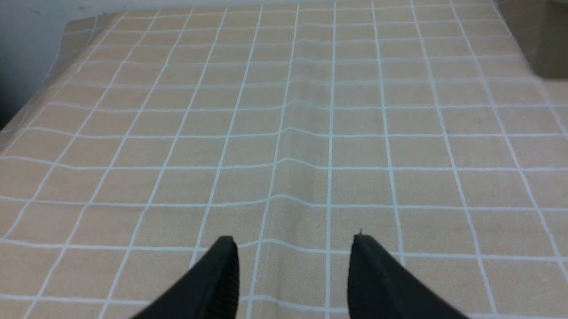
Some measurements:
The real-world distance between the point at (70, 219) and the point at (324, 70) is approximately 28 cm.
The real-world distance between the point at (330, 252) and the point at (548, 293) is approximately 13 cm.
The real-world distance between the point at (285, 155) and the point at (61, 186) is approximately 18 cm.
The point at (61, 186) lies at roughly 33 cm from the camera.
The distance between the lens and the point at (105, 227) is 30 cm.
The z-distance from the camera to the point at (324, 70) is 42 cm.
Looking through the camera, the point at (548, 293) is about 24 cm away.
From where the picture was taken, the point at (330, 252) is about 27 cm away.
